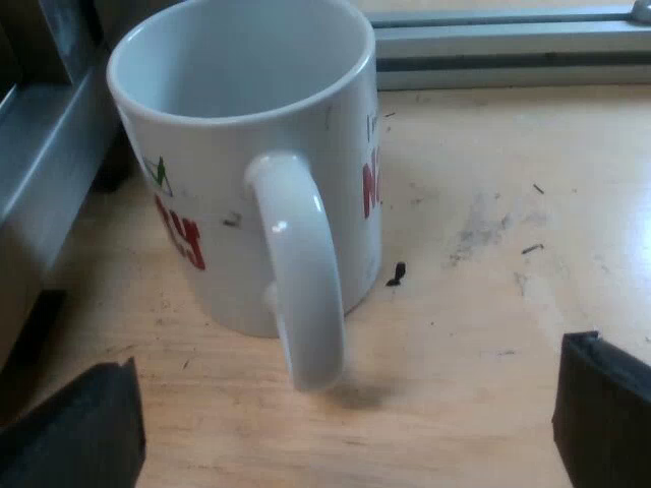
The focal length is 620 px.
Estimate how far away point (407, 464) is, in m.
0.195
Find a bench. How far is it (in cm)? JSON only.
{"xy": [488, 305], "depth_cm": 23.7}
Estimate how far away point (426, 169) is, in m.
0.295
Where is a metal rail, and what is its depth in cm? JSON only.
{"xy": [509, 46], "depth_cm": 31.9}
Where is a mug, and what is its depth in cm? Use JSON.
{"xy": [244, 203], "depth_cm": 18.5}
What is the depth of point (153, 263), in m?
0.265
